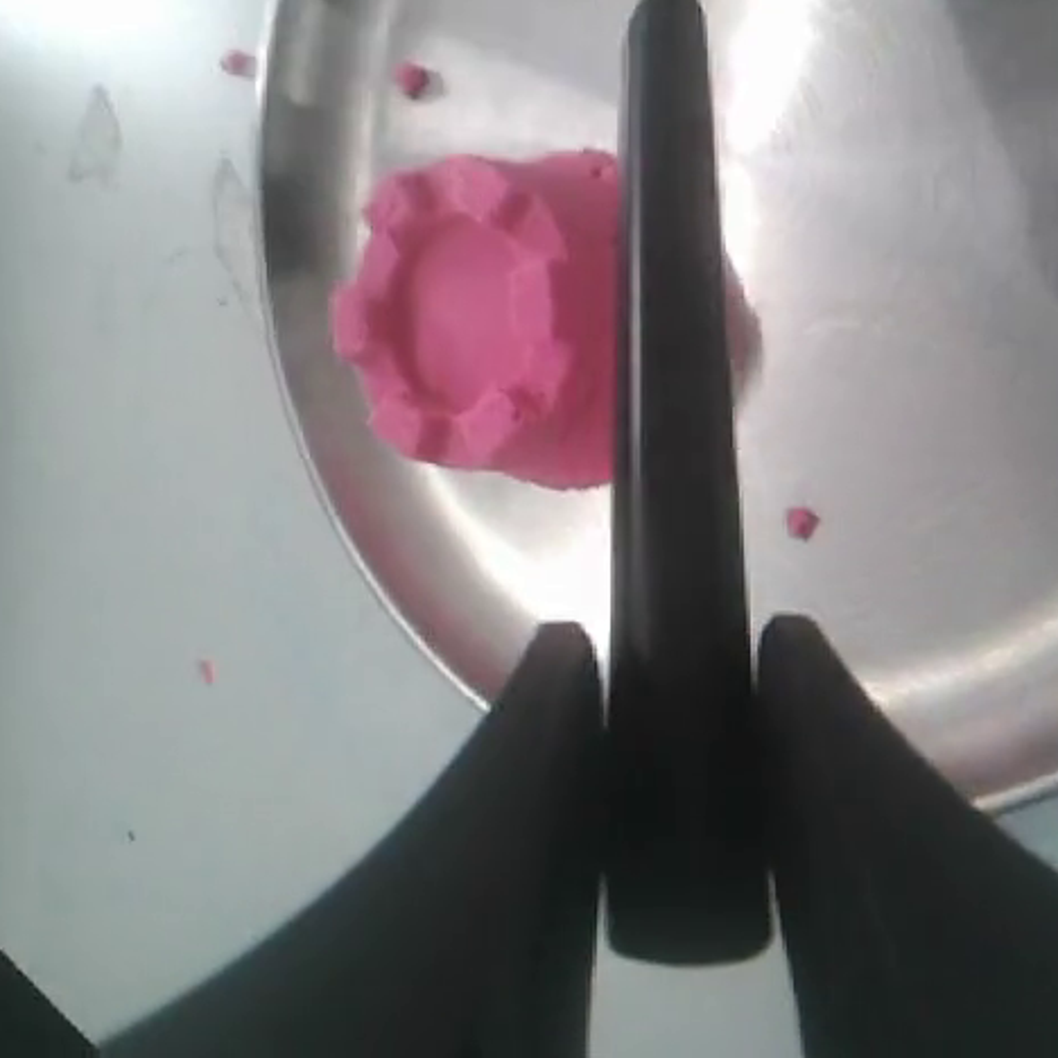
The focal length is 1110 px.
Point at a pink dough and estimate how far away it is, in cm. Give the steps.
Location: (484, 317)
Edges: (474, 157), (474, 471)
Apparent size = 471 - 157 = 314 px
Actual size ≈ 6.2 cm
Distance = focal length · actual size / apparent size = 1110 · 6.2 / 314 = 21.9 cm
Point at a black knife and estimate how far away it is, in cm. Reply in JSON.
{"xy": [674, 313], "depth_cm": 12.8}
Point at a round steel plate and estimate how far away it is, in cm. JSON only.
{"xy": [1016, 629], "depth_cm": 20.1}
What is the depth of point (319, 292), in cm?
29.1
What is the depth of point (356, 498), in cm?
28.3
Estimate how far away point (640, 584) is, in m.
0.112
